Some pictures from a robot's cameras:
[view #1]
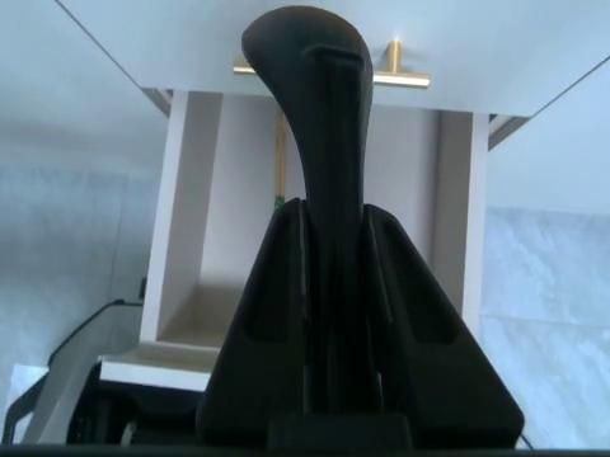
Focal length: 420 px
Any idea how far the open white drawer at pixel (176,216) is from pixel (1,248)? About 78.0 centimeters
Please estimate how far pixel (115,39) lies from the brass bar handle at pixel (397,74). About 23.2 centimeters
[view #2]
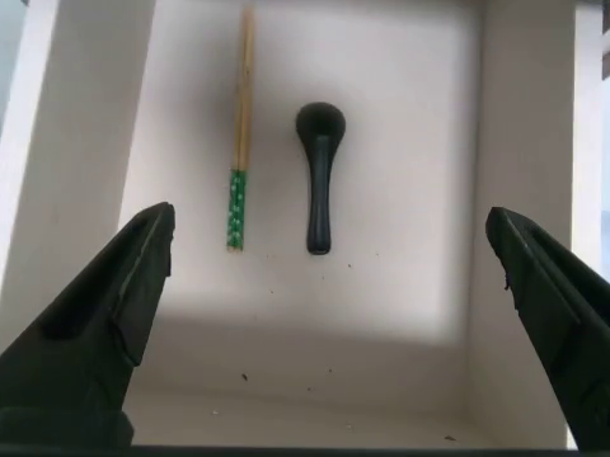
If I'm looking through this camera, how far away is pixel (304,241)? About 40.0 centimeters
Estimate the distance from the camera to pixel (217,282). About 39.0 centimeters
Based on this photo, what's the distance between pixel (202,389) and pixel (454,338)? About 23.3 centimeters
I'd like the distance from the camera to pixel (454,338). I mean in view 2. About 38.2 centimeters
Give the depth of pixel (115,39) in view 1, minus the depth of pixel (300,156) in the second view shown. -7.9 centimeters
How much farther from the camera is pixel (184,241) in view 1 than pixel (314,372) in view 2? 13.5 centimeters
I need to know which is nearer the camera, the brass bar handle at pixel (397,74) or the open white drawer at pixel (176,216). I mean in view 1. The brass bar handle
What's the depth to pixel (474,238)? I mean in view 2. About 37.7 centimeters
